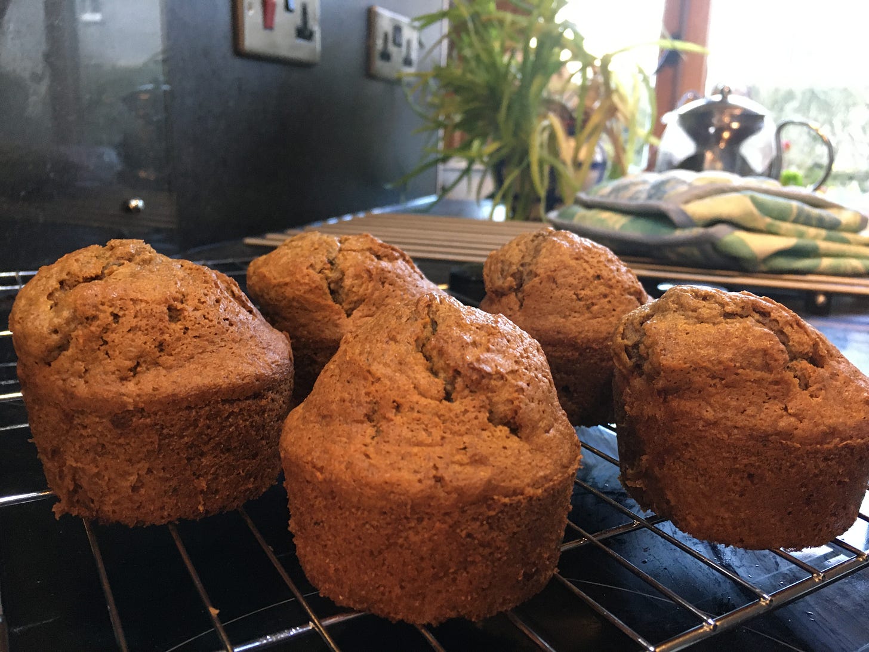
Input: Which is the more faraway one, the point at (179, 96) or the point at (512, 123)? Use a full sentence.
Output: For the point at (179, 96) versus the point at (512, 123), the deeper object is the point at (512, 123).
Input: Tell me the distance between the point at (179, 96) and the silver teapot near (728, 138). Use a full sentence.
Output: The direct distance between the point at (179, 96) and the silver teapot near (728, 138) works out to 62.7 cm.
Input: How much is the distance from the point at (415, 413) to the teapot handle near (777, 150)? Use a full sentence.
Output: A string stretched from the point at (415, 413) to the teapot handle near (777, 150) would measure 76.8 cm.
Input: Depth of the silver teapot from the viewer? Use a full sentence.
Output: From where the picture was taken, the silver teapot is about 112.2 cm away.
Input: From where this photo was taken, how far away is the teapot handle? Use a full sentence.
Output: The z-distance from the camera to the teapot handle is 114.2 cm.
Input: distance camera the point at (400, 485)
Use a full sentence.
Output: The range from the camera to the point at (400, 485) is 53.5 cm.
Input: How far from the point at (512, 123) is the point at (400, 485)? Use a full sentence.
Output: The distance separating the point at (400, 485) and the point at (512, 123) is roughly 67.2 cm.
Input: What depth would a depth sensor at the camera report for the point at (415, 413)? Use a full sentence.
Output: Along the camera's viewing axis, the point at (415, 413) is 54.4 cm out.
